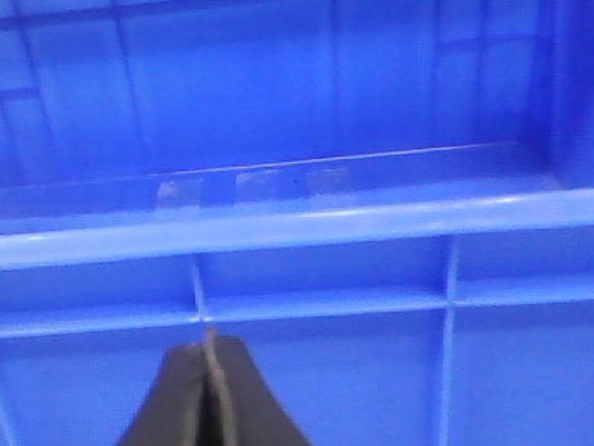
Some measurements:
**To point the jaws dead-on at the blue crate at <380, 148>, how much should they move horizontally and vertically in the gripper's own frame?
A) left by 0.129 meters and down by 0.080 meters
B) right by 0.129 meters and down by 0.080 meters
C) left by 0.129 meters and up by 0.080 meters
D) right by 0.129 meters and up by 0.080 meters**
B

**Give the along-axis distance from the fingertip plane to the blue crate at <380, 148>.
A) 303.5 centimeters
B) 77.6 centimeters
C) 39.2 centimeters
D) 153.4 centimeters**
C

